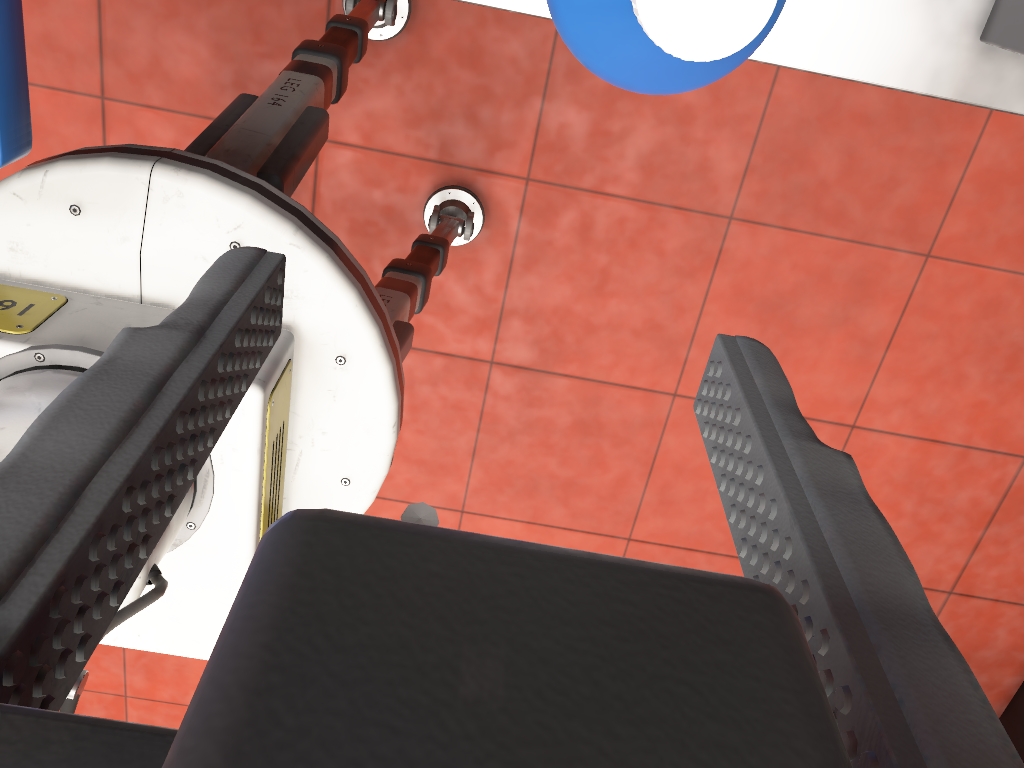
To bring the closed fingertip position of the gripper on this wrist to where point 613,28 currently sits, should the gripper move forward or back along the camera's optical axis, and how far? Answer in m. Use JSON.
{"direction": "forward", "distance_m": 0.115}

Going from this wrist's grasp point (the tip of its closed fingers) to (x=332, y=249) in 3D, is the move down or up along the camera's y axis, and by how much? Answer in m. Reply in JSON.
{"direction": "up", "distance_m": 0.078}

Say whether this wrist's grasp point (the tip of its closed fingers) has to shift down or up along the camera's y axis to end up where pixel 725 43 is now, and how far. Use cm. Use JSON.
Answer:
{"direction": "up", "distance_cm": 8.1}

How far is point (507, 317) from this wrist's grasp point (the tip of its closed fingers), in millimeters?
1339

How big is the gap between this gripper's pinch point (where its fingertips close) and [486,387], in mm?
1402

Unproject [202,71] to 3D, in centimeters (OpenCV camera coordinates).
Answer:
(-46.4, -46.9, 132.3)

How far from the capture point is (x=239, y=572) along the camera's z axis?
1.810 feet

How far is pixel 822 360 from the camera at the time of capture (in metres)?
1.525

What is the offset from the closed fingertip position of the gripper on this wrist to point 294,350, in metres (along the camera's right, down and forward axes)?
(-0.138, -0.012, 0.404)

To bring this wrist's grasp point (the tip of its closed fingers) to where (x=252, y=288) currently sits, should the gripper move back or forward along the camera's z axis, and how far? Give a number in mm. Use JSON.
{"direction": "back", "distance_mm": 22}

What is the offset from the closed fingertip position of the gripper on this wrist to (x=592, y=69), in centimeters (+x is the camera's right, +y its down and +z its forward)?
(3.1, -10.2, 14.4)

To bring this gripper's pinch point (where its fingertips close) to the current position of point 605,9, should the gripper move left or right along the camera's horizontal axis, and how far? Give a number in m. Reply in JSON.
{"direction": "right", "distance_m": 0.032}

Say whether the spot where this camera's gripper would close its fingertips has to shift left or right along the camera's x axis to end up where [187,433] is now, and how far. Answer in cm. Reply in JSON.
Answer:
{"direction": "left", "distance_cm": 4.1}

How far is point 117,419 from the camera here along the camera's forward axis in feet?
0.349

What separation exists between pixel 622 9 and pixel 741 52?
0.167 feet

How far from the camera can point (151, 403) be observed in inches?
4.42

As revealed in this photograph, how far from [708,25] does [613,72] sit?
7.5cm

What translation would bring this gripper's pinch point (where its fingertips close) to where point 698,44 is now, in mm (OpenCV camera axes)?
(53, -81, 68)

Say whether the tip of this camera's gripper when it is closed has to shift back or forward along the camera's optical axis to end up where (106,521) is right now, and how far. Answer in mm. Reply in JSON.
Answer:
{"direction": "back", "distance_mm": 74}

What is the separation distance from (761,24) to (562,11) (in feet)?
0.285
